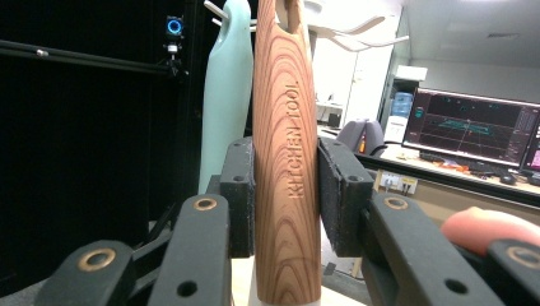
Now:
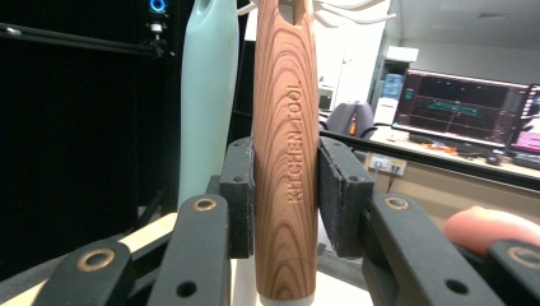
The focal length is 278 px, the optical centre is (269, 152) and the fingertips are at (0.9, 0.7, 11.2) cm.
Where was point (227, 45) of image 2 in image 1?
[242, 65]
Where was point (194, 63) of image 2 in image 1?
[213, 81]
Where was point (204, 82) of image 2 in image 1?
[221, 98]
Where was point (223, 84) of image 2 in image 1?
[238, 100]
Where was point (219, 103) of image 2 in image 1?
[233, 117]
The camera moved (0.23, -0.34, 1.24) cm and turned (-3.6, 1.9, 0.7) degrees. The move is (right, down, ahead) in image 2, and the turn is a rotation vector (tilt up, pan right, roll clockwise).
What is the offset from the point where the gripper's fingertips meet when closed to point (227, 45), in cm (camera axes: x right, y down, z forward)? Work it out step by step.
Match in image 1: (242, 65)
Lens distortion: small
With the camera's turn undone = (242, 65) rotated by (3.6, -1.9, -0.7) degrees = (231, 45)
Disparity in x = 231 - 227 = 4 px, too small to triangulate
Depth by eye ≈ 12.3 cm
Right of the camera = (x - centre x) * depth / focal length = (227 - 269) * 12.3 / 278 = -1.9 cm
Down from the camera = (y - centre y) * depth / focal length = (45 - 152) * 12.3 / 278 = -4.7 cm
Offset = (right, down, depth) - fingertips = (-1.9, -4.7, 12.3) - (0.9, 0.7, 11.2) = (-2.8, -5.4, 1.1) cm
Would the fingertips close on that exact spot? no
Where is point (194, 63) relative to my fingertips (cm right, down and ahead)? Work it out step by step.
Match in image 1: (213, 81)
Lens distortion: small
With the camera's turn undone = (213, 81) rotated by (3.6, -1.9, -0.7) degrees = (201, 62)
Disparity in x = 201 - 194 = 7 px, too small to triangulate
Depth by eye ≈ 12.4 cm
Right of the camera = (x - centre x) * depth / focal length = (194 - 269) * 12.4 / 278 = -3.3 cm
Down from the camera = (y - centre y) * depth / focal length = (63 - 152) * 12.4 / 278 = -4.0 cm
Offset = (right, down, depth) - fingertips = (-3.3, -4.0, 12.4) - (0.9, 0.7, 11.2) = (-4.2, -4.7, 1.2) cm
Would the fingertips close on that exact spot? no
